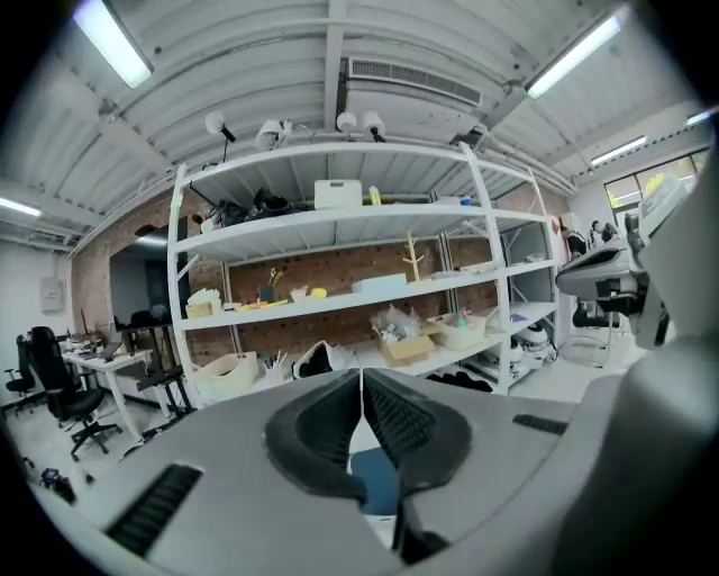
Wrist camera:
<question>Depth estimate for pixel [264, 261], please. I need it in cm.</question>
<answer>129.5 centimetres</answer>
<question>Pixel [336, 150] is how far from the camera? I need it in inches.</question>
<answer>30.1 inches</answer>
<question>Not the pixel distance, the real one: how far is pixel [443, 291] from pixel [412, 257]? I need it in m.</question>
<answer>0.835 metres</answer>
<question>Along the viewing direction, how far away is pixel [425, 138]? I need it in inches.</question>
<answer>55.6 inches</answer>
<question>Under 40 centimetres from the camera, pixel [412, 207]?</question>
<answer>Nope</answer>
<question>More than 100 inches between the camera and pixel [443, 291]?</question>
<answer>Nope</answer>
